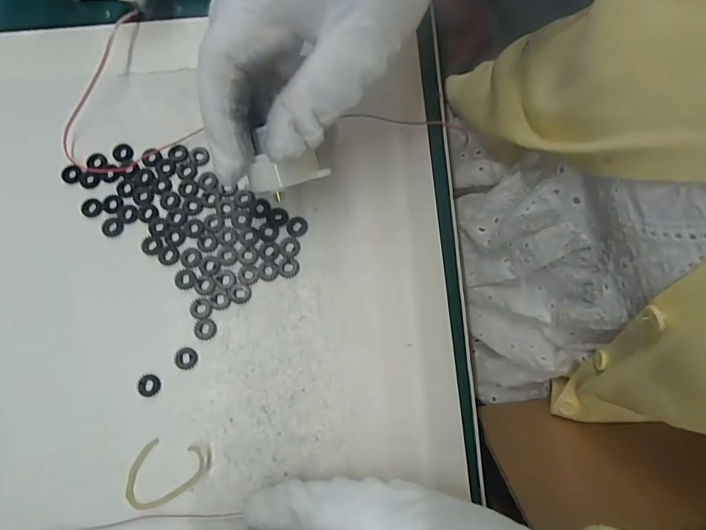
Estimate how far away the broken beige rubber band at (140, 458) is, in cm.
19.4
